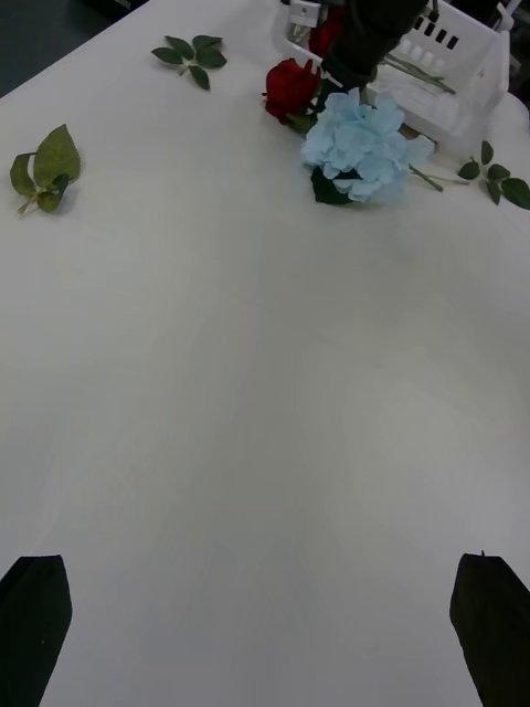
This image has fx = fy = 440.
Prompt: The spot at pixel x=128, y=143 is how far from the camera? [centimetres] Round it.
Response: 51 cm.

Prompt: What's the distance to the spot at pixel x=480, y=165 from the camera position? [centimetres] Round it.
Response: 76 cm.

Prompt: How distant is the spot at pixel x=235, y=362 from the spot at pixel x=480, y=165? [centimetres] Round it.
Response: 64 cm.

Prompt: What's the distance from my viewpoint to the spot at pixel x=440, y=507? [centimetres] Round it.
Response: 40 cm.

